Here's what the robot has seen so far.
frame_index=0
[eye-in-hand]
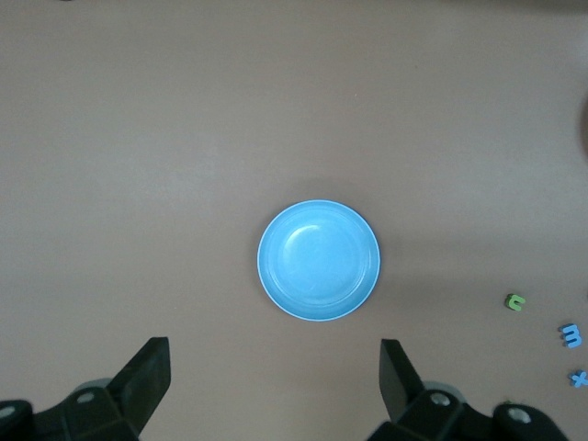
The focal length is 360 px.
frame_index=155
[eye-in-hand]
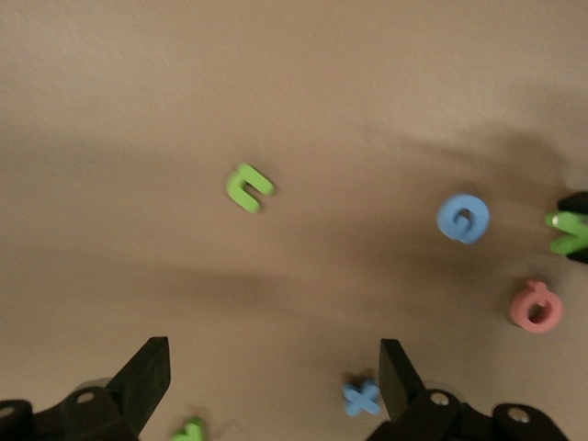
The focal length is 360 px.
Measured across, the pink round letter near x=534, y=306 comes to 35 mm.
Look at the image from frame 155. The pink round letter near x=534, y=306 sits 255 mm from the camera.
